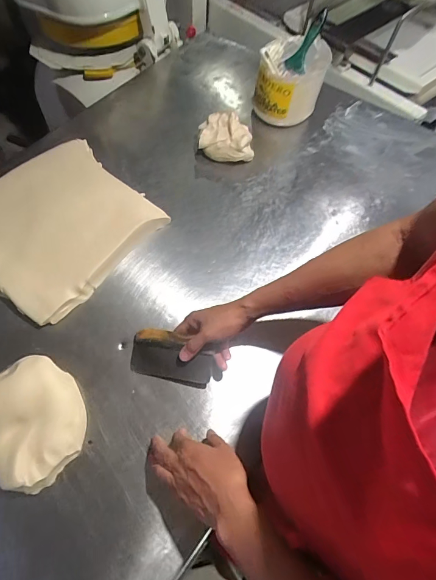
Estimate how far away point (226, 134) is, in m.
0.83
